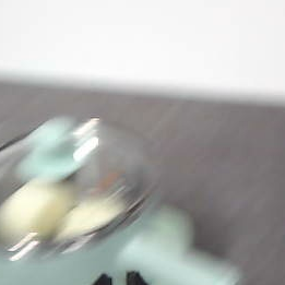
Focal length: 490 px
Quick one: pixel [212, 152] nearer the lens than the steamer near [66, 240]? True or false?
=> False
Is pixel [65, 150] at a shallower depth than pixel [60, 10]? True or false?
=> True
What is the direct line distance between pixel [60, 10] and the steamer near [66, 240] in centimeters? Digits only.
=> 61.8
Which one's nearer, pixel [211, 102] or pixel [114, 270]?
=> pixel [114, 270]
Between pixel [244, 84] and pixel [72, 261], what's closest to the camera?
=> pixel [72, 261]
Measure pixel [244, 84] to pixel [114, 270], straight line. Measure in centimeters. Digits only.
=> 52.4
